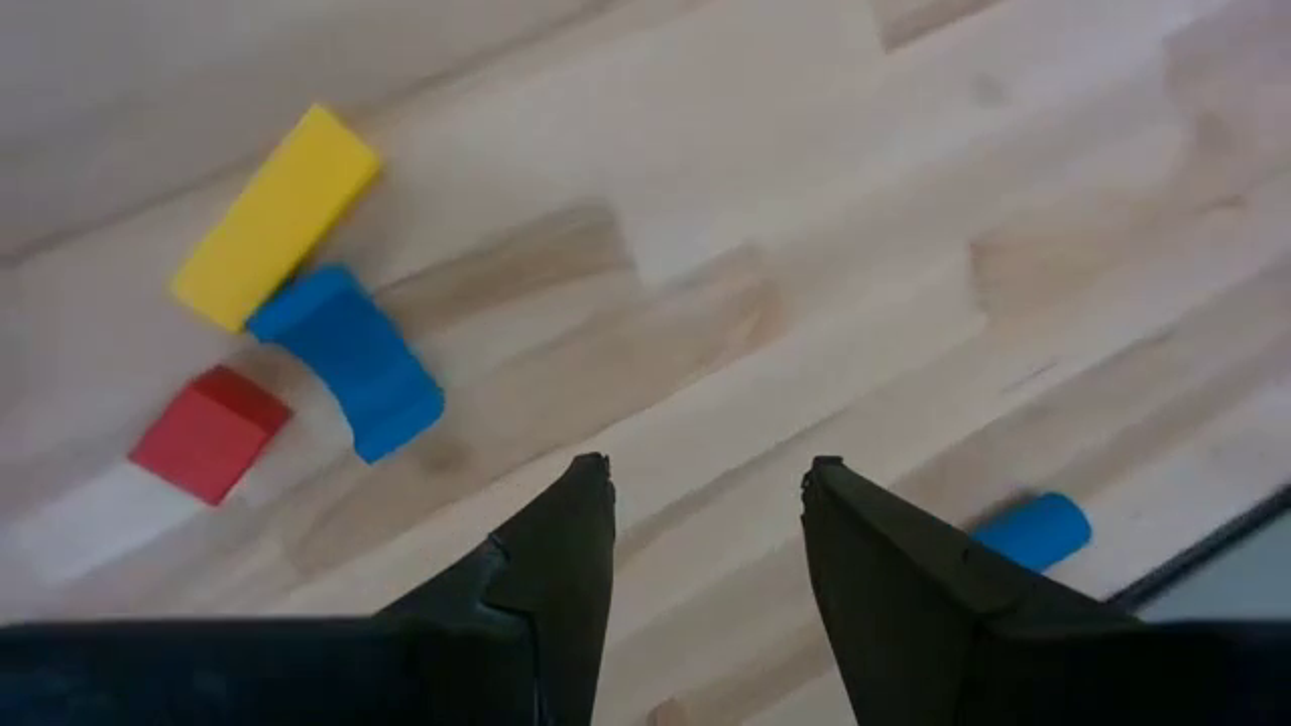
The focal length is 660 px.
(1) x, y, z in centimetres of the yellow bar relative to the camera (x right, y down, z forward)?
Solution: (-11.8, -4.9, 20.3)
